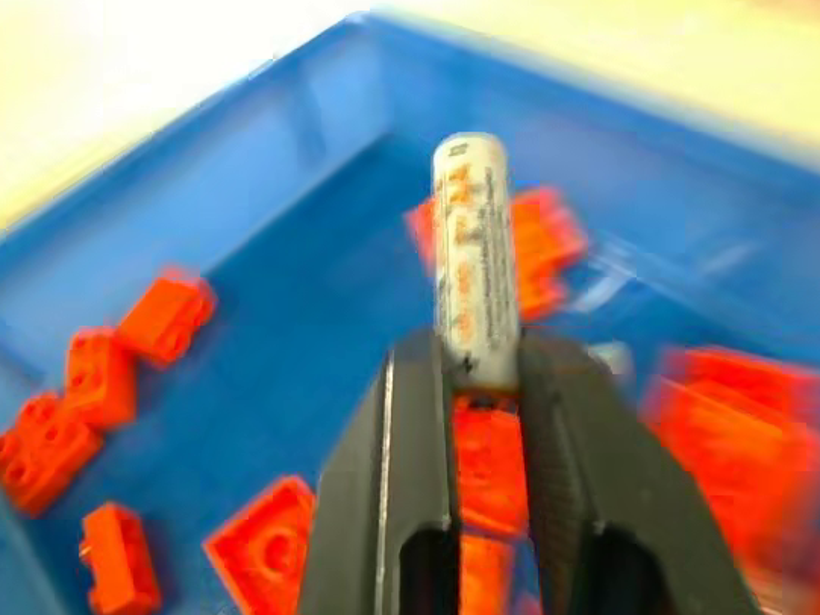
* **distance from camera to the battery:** 9.6 cm
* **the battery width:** 1.3 cm
